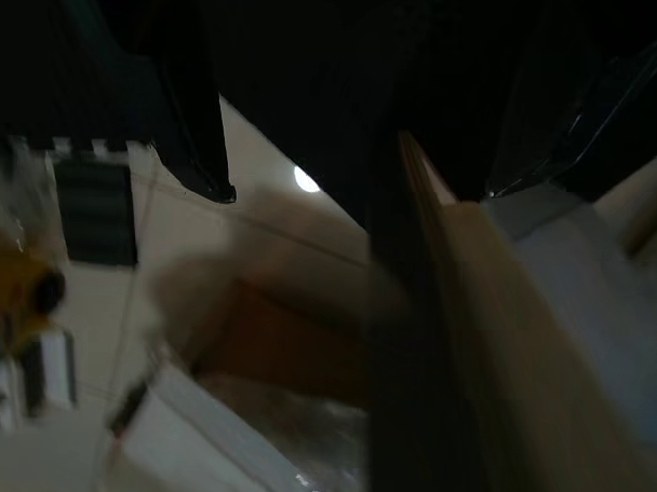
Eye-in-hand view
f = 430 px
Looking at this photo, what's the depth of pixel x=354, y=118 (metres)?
Approximately 0.697 metres.

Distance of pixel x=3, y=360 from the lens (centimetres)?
Approximately 77.8 centimetres.

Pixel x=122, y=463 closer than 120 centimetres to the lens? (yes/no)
Yes.

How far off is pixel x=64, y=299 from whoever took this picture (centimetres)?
Approximately 88.8 centimetres.

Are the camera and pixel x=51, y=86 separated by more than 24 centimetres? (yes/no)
Yes.

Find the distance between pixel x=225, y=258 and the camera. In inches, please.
Approximately 33.2 inches.

